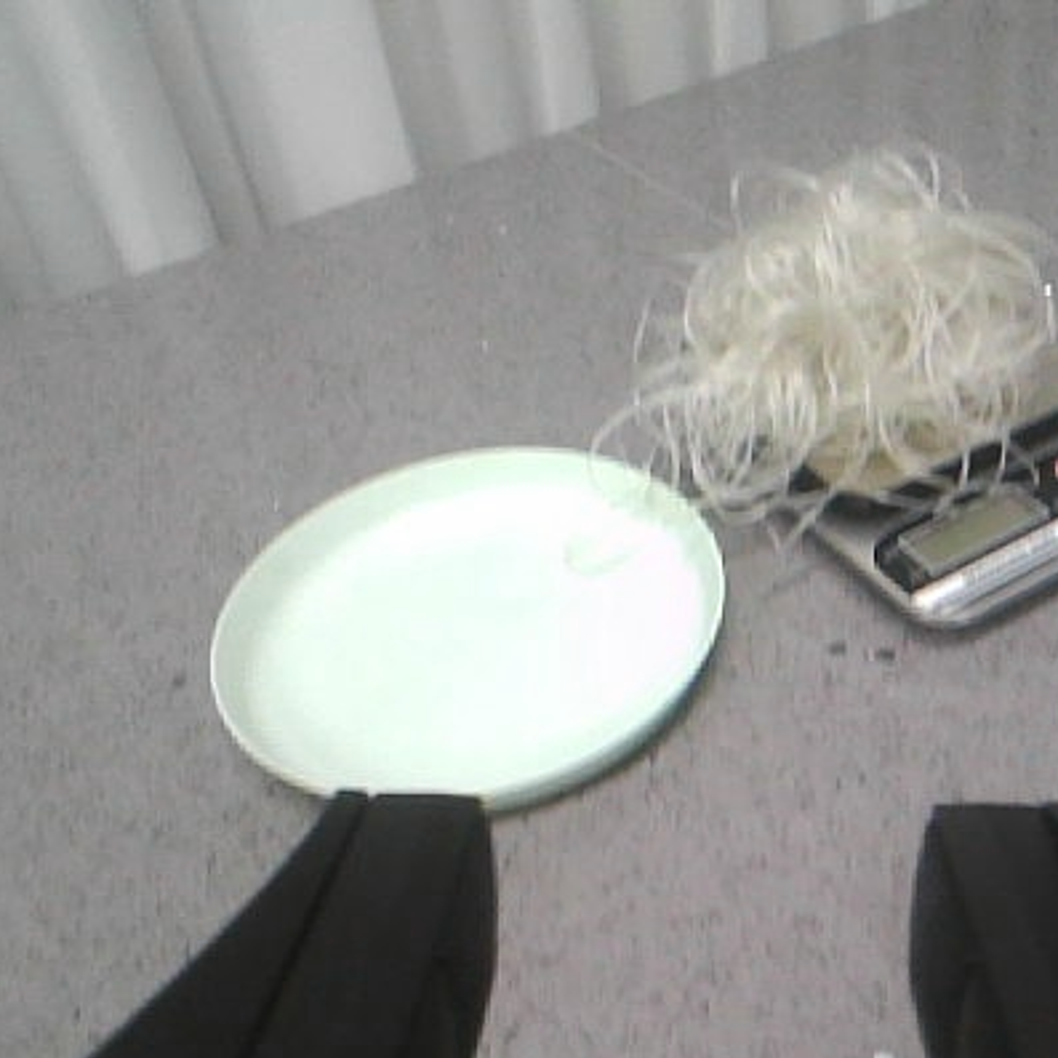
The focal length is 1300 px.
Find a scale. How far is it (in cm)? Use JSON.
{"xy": [1032, 507], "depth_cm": 48.0}
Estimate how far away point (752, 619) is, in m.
0.477
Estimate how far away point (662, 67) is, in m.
0.864
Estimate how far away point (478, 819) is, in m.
0.108
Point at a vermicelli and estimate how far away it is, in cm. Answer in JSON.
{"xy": [856, 323], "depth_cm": 46.0}
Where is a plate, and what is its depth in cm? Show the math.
Pixel: (470, 624)
Edge pixels: (214, 628), (720, 628)
Size in pixels = 720 − 214 = 506 px
Actual size ≈ 18.1 cm
Distance = focal length × actual size ÷ size in pixels = 1300 × 18.1 ÷ 506 = 46.5 cm
